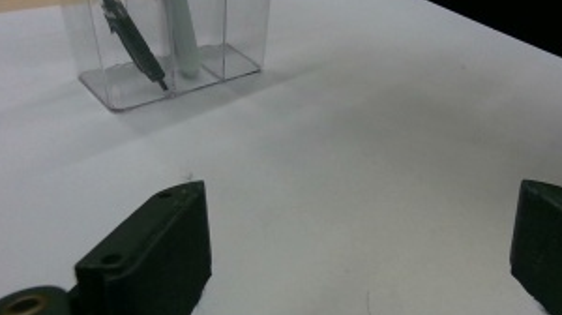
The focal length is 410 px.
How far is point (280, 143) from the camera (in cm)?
27.0
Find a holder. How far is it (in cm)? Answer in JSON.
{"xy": [165, 8], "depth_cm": 24.3}
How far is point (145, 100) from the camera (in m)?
0.271
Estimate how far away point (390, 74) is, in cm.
38.0
